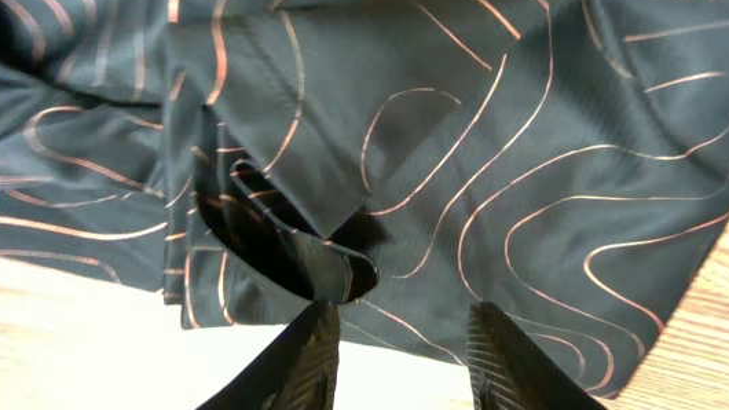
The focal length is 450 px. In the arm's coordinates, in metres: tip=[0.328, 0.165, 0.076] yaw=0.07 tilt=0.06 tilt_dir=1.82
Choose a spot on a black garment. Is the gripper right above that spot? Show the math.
Black garment: at (477, 92)
Spot straight below the gripper: (404, 188)
Error right in the picture: about 0.024 m
Error up in the picture: about 0.033 m
Picture right, in the arm's axes = (cos(yaw), sin(yaw)) = (cos(0.07), sin(0.07)) = (0.998, 0.070)
Picture up, in the arm's axes = (-sin(yaw), cos(yaw)) = (-0.070, 0.998)
Move = error right * picture right + error up * picture up = 0.024 * (0.998, 0.070) + 0.033 * (-0.070, 0.998) = (0.022, 0.035) m
Target = tip + move = (0.328, 0.165) + (0.022, 0.035) = (0.350, 0.200) m
Distance to move = sqrt(0.022^2 + 0.035^2) = 0.041 m
Lined up (within 0.02 m)? 0.041 >= 0.02, so no
